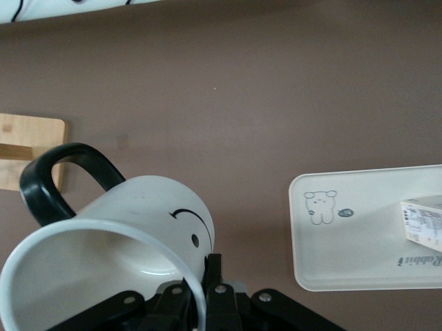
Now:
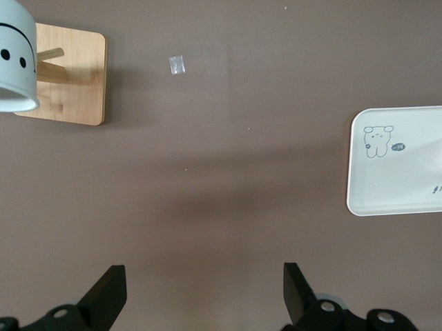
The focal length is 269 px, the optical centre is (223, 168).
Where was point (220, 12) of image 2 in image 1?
[159, 97]
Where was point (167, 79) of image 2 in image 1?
[114, 154]
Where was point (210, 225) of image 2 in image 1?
hidden
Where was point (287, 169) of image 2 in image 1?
[228, 237]
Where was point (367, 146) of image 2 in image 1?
[311, 212]
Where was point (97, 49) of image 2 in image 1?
[58, 132]
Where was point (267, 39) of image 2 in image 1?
[200, 116]
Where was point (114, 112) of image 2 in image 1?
[69, 183]
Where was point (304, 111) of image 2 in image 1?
[240, 178]
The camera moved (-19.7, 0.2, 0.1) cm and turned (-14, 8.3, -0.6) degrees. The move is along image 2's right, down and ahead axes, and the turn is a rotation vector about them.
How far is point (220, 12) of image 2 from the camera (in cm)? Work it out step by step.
Match in image 1: (159, 97)
Lens distortion: small
Corrected for the turn = (159, 97) rotated by (14, -8.3, 0.6) degrees = (108, 13)
Shift in x = 108 - 220 = -112 px
Pixels from centre = 108 - 223 = -115 px
Depth = (focal length * move right - pixels from centre * move ahead) / shift = (269 * (-19.7) - (-115) * 0.1) / (-112) = (-5299.3 - (-11.5)) / (-112) = -5287.8 / (-112) = 47.2 cm
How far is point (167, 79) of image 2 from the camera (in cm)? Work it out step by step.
Match in image 1: (114, 154)
Lens distortion: small
Corrected for the turn = (114, 154) rotated by (14, -8.3, 0.6) degrees = (59, 80)
Shift in x = 59 - 167 = -108 px
Pixels from centre = 59 - 223 = -164 px
Depth = (focal length * move right - pixels from centre * move ahead) / shift = (269 * (-19.7) - (-164) * 0.1) / (-108) = (-5299.3 - (-16.4)) / (-108) = -5282.9 / (-108) = 48.9 cm
